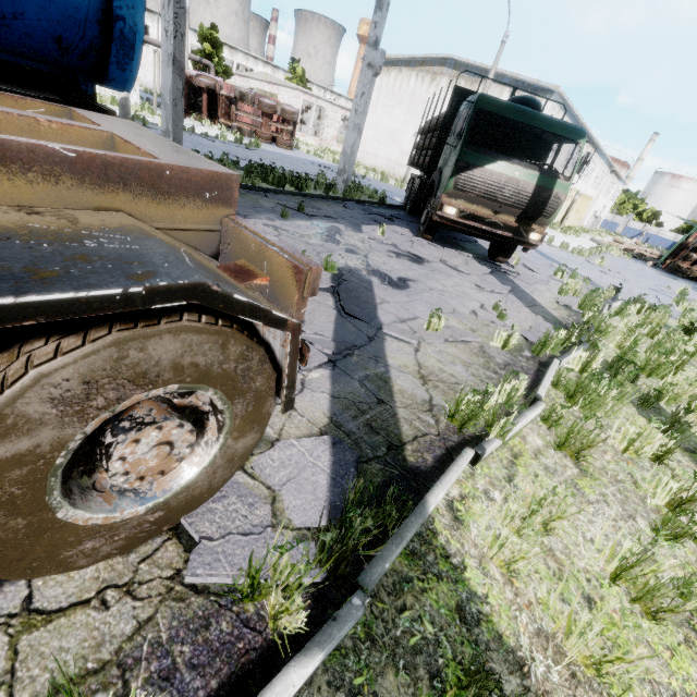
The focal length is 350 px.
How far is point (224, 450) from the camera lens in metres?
1.81

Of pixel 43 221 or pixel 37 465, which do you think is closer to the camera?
pixel 37 465

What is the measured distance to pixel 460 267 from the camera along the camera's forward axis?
8.88 meters

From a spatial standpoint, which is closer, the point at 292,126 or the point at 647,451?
the point at 647,451

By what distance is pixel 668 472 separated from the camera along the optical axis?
3574 mm

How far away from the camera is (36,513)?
1.21 metres

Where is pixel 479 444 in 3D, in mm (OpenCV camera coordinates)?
(1092, 802, 2900)

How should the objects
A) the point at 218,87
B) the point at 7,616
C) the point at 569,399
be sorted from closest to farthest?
the point at 7,616
the point at 569,399
the point at 218,87

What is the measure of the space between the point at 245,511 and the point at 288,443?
0.55 metres

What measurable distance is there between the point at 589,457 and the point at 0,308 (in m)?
4.27

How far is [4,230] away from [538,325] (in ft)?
23.4

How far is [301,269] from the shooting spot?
4.94 feet

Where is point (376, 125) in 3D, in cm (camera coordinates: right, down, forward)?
(247, -1981, 3100)

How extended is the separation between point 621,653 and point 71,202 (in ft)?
10.3

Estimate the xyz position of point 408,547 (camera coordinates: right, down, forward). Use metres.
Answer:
(0.37, 1.21, 2.12)

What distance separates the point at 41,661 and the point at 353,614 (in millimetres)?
1228

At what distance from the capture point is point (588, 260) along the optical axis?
17500mm

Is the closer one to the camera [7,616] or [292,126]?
[7,616]

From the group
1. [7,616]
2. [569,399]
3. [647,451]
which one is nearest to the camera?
[7,616]

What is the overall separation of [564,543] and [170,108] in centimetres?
1162

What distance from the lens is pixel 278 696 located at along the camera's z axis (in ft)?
4.33

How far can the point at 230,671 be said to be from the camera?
4.75 ft

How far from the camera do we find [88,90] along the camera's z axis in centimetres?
474
